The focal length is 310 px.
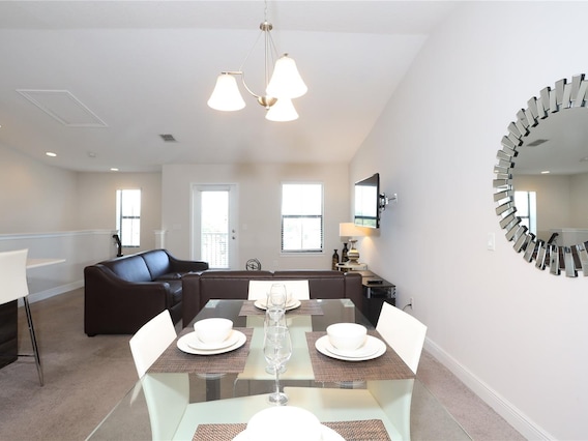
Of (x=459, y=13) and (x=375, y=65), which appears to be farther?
(x=375, y=65)

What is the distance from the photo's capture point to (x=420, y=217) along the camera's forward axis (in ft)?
9.93

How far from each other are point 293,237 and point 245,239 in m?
0.97

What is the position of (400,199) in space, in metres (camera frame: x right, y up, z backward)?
(1.23, 0.25, -3.54)

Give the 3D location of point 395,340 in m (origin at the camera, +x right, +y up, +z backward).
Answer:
(0.46, -0.54, -1.39)

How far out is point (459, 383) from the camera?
2.29 m

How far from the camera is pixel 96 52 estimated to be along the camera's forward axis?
125 inches

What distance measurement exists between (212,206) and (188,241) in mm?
843

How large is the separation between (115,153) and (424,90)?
518 cm

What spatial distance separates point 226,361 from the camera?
3.56ft

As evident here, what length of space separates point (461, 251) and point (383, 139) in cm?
226

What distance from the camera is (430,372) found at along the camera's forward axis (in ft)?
8.12

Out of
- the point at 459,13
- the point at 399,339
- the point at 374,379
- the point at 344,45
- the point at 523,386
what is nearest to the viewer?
the point at 374,379

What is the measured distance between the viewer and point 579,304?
1438 millimetres

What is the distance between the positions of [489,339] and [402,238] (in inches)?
61.1

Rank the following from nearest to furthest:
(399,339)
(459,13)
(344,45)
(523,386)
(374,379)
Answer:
(374,379) → (399,339) → (523,386) → (459,13) → (344,45)

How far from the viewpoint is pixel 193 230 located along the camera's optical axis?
20.3 ft

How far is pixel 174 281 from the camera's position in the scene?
4080 millimetres

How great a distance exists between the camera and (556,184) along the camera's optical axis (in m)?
1.65

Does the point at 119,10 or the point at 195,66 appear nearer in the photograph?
the point at 119,10

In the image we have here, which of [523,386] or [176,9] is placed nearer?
[523,386]

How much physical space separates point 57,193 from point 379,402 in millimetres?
7776

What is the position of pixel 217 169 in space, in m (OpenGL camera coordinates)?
(-1.53, 1.04, -6.22)
